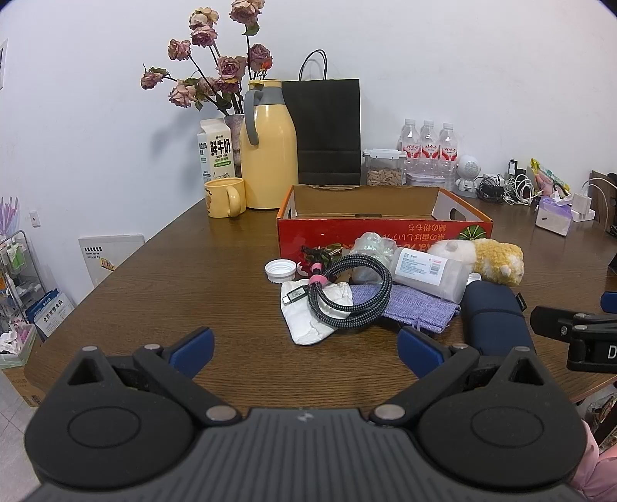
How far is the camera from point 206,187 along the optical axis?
0.609 metres

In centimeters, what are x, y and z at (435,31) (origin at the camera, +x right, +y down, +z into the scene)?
(40.2, -70.5, 62.1)

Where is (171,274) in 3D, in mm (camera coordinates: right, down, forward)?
(-205, 24, 402)

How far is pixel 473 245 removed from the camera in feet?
1.111

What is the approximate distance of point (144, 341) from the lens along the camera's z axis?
0.884 feet

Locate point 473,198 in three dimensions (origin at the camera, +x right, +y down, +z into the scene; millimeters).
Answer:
(519, -187, 775)

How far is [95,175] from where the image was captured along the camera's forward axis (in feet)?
2.963

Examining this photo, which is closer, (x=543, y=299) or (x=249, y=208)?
(x=543, y=299)

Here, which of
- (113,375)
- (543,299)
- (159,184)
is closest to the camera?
(113,375)

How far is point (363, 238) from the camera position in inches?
13.35

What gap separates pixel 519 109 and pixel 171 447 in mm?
1139

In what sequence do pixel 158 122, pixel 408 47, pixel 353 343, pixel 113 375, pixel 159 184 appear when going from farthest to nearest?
1. pixel 159 184
2. pixel 158 122
3. pixel 408 47
4. pixel 353 343
5. pixel 113 375

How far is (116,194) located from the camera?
3.065ft

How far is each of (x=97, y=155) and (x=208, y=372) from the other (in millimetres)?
1098

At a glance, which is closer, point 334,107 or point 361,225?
point 361,225

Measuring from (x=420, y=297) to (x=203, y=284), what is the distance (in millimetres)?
276

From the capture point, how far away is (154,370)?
0.244 feet

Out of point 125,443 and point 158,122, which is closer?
point 125,443

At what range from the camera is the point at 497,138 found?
0.753m

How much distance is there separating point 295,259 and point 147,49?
0.949 metres

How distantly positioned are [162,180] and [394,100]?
32.26 inches

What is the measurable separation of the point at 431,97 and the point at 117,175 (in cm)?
113.7

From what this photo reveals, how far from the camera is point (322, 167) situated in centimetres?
75.3
